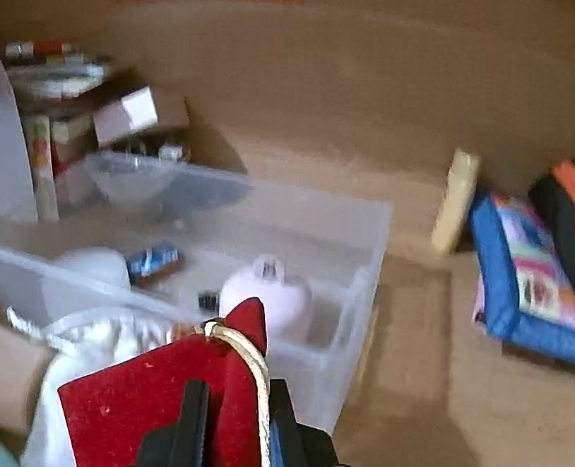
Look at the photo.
Range to the point at (x=258, y=284) (mm)? Reply in plain English. Roughly 268 millimeters.
From where the camera stands, is the point at (x=135, y=102) or the point at (x=46, y=217) closer? Reply in plain English. The point at (x=46, y=217) is in front.
Distance of the point at (x=151, y=169) from the lens (mm)? Reply in plain English. Close to 354 millimeters.
Which one is deeper in the image, the point at (x=497, y=108) or the point at (x=60, y=373)? Reply in plain English. It's the point at (x=497, y=108).
the depth at the point at (x=80, y=210) (mm)? Reply in plain English. Looks like 342 millimeters.
